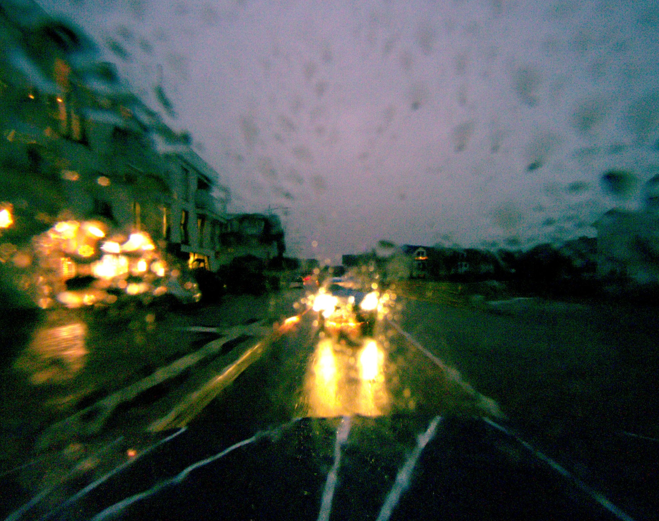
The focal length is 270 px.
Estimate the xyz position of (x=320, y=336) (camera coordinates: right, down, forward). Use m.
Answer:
(-0.24, 2.23, 7.87)

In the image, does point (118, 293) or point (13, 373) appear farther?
point (118, 293)

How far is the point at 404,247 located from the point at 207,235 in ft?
174

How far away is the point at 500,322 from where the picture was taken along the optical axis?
355 inches

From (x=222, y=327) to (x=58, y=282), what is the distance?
7543 millimetres

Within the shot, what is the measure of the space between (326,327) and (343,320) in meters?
0.84

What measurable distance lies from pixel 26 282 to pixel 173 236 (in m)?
9.43

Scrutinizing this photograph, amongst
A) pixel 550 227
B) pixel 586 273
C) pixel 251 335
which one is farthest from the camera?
pixel 586 273

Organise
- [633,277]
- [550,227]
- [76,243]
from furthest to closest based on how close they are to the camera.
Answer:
[633,277], [550,227], [76,243]

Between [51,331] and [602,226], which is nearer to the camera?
[51,331]

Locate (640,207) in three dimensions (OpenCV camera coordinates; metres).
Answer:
(26.65, -4.48, 21.77)

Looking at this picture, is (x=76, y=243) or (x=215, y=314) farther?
(x=76, y=243)

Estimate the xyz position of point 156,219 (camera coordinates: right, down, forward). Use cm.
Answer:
(-1017, -233, 1710)

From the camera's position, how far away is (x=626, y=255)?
22.5m

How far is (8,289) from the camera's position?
30.8ft

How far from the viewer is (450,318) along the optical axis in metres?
9.97

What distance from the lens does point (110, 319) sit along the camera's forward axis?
358 inches

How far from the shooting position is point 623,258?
22720 mm

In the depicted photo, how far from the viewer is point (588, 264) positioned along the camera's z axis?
31.8 m

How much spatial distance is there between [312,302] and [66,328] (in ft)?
37.7

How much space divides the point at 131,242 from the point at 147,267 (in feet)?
7.57

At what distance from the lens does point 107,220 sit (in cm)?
1377

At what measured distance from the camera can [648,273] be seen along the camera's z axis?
2084 centimetres
